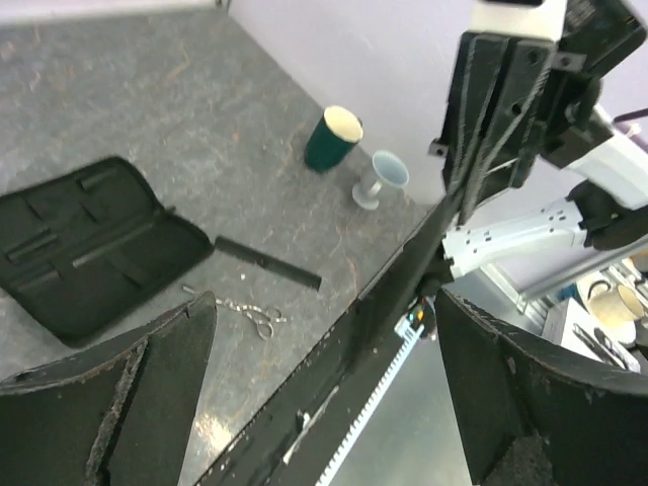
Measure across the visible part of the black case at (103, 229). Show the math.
Actual span ≈ 21.2 cm
Endpoints: (7, 291), (155, 196)
Span in the image = √((155 − 7)² + (291 − 196)²) = 176 px
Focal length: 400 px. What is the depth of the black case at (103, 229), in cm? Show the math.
Distance = focal length × actual span / span in the image = 400 × 21.2 / 176 = 48.2 cm
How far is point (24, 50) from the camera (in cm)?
61.4
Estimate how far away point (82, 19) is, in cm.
70.4
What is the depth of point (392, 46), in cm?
81.4
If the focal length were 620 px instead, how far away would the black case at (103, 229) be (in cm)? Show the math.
Distance = focal length × actual span / span in the image = 620 × 21.2 / 176 = 74.7 cm
